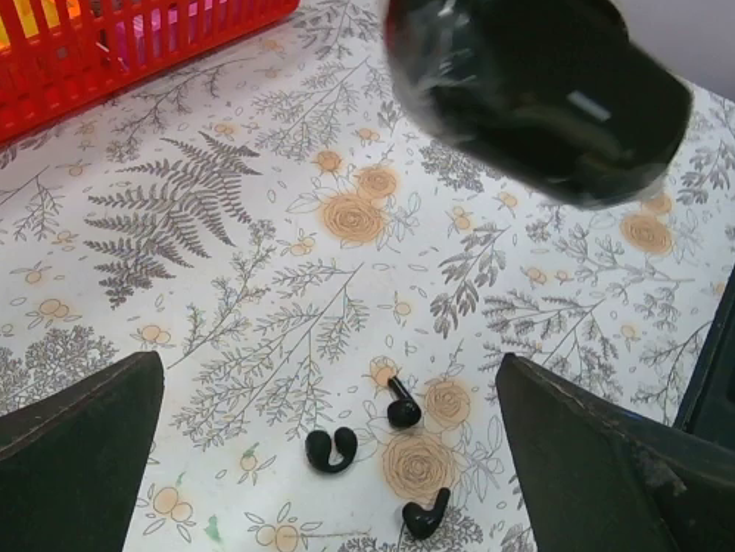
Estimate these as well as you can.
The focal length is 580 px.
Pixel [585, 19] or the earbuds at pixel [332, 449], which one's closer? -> pixel [585, 19]
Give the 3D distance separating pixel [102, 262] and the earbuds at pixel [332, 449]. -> 17.9 centimeters
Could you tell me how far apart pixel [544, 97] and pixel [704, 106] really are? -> 56.3 centimeters
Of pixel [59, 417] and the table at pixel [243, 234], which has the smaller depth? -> pixel [59, 417]
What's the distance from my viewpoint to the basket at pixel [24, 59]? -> 34.6 centimeters
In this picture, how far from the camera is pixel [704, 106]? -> 55.8 centimeters
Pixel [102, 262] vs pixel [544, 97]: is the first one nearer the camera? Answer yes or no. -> no
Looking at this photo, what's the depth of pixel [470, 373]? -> 34.1 centimeters
